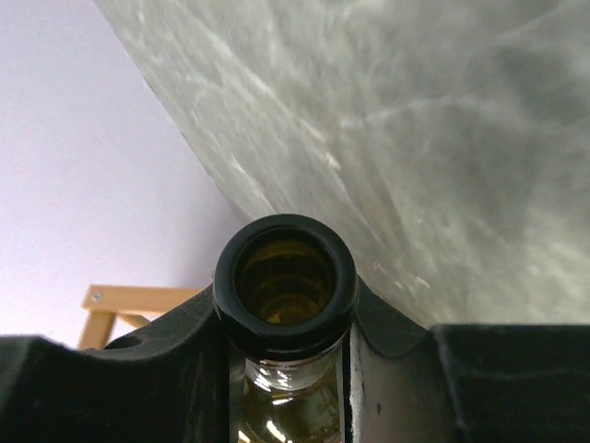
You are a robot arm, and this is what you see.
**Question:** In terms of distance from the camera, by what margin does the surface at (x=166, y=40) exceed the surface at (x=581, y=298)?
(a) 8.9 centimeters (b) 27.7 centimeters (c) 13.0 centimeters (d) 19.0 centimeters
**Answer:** d

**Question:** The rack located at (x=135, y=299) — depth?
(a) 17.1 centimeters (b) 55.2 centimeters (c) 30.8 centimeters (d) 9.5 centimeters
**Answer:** c

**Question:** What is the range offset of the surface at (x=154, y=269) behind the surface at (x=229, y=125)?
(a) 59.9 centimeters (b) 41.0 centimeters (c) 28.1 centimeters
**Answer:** c

